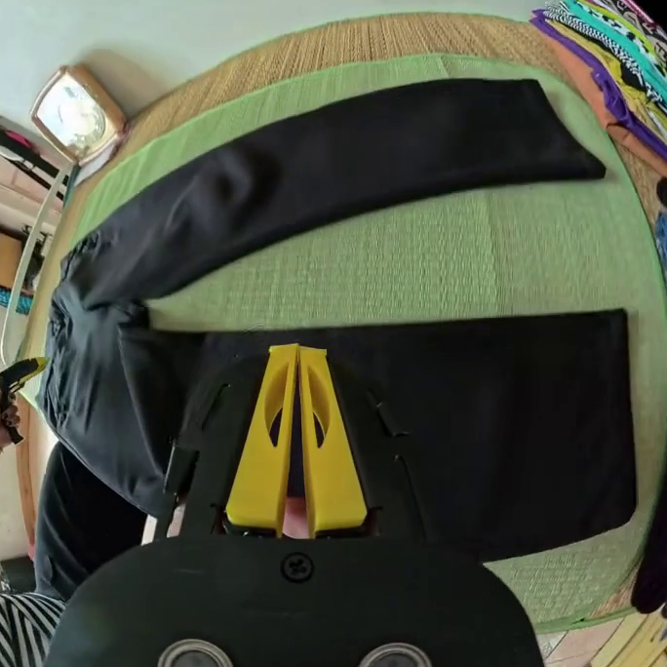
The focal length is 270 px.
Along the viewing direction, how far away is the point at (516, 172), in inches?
Looks like 8.6 in.
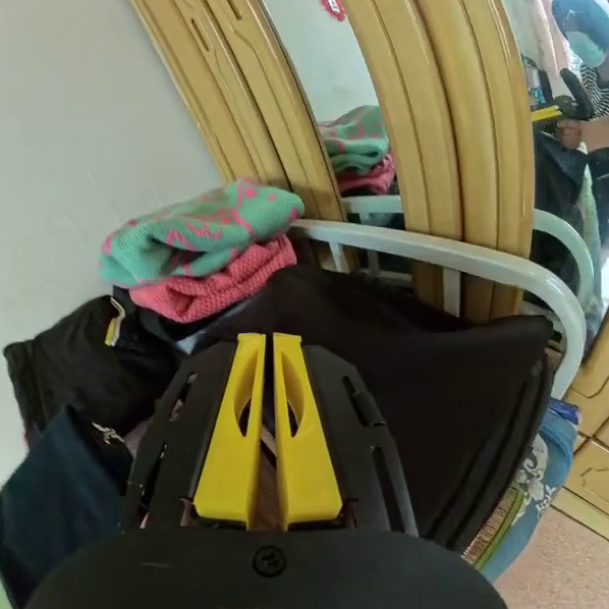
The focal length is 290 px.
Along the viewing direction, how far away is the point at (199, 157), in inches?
Looks like 26.1 in.
